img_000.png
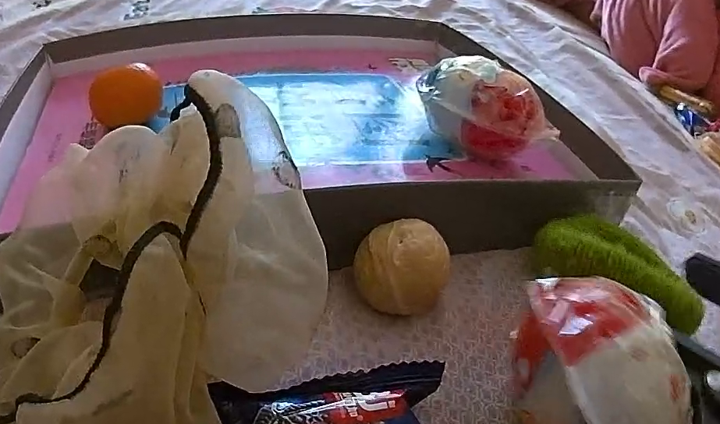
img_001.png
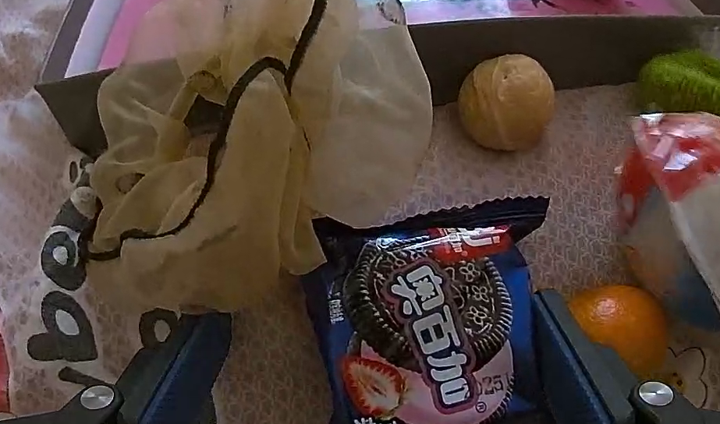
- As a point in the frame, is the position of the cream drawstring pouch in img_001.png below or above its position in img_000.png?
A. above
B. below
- A.
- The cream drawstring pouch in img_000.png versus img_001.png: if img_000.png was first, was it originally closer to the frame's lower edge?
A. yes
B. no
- A.
